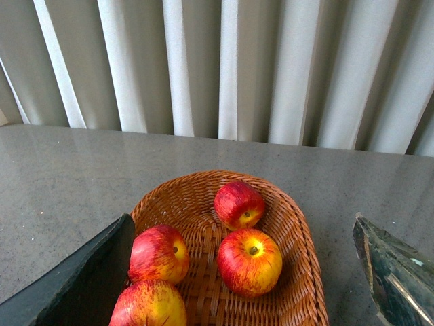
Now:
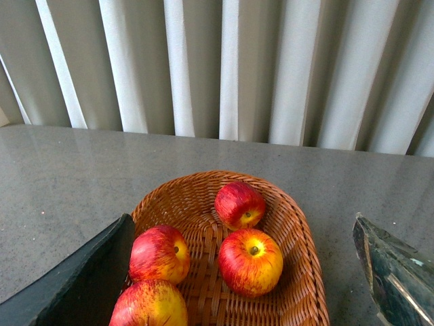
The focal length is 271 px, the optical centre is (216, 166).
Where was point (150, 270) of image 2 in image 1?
[149, 270]
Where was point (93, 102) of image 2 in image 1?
[92, 102]
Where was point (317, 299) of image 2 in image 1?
[316, 299]
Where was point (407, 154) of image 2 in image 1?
[407, 154]
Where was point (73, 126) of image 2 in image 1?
[72, 126]
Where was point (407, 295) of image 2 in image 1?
on the gripper
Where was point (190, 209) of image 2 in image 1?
[190, 209]
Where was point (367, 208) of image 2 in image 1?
[366, 208]
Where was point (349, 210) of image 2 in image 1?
[349, 209]
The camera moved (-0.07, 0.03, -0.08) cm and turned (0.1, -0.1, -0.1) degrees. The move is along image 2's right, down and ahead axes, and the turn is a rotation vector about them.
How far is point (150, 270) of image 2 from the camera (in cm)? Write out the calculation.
In image 1: (149, 270)
Lens distortion: small
With the camera's turn undone = (149, 270) rotated by (-0.1, 0.1, 0.1) degrees = (149, 270)
Disparity in x = 149 - 150 = -1 px, too small to triangulate
Depth ≈ 27.5 cm
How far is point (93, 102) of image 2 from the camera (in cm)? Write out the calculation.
In image 1: (92, 102)
Lens distortion: small
With the camera's turn undone = (92, 102) rotated by (-0.1, 0.1, 0.1) degrees = (93, 102)
Disparity in x = 93 - 93 = 0 px, too small to triangulate
Depth ≈ 70.7 cm
